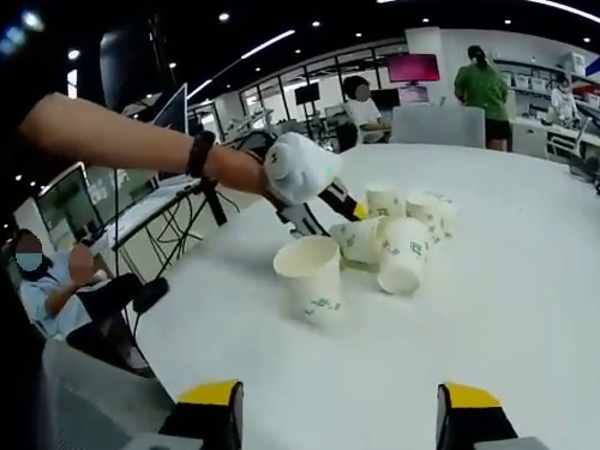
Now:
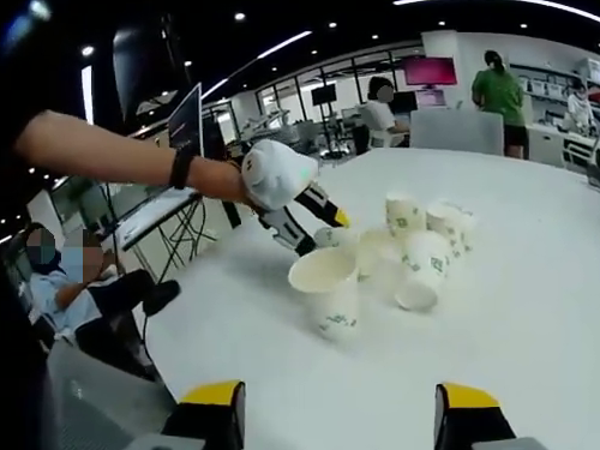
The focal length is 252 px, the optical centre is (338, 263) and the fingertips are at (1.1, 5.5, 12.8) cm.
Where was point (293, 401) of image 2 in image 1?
[282, 388]
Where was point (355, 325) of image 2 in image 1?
[339, 309]
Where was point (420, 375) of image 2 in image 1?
[403, 361]
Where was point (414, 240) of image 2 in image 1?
[394, 227]
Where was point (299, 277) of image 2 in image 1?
[283, 263]
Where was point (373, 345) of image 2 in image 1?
[357, 330]
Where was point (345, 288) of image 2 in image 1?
[327, 272]
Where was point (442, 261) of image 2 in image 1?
[421, 245]
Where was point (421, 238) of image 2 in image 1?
[401, 224]
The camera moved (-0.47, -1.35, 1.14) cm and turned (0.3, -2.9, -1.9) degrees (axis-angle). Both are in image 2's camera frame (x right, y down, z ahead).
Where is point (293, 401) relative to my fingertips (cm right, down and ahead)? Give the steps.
Match in image 1: (282, 388)
Lens distortion: too large to triangulate
Estimated depth ≈ 22.9 cm
Right of the camera ≈ -4.7 cm
Down from the camera ≈ 14.2 cm
From the fingertips = (right, down, depth) - fingertips = (-4.7, 14.2, 22.9) - (1.1, 5.5, 12.8) = (-5.8, 8.7, 10.1) cm
Between the fingers? no
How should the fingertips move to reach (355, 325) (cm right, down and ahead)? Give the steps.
Match in image 1: (339, 309)
Lens distortion: too large to triangulate
Estimated depth ≈ 28.8 cm
Right of the camera = (x - centre x) * depth / focal length = (355 - 338) * 28.8 / 252 = 1.9 cm
Down from the camera = (y - centre y) * depth / focal length = (325 - 263) * 28.8 / 252 = 7.1 cm
From the fingertips = (right, down, depth) - fingertips = (1.9, 7.1, 28.8) - (1.1, 5.5, 12.8) = (0.8, 1.6, 16.0) cm
Between the fingers? no
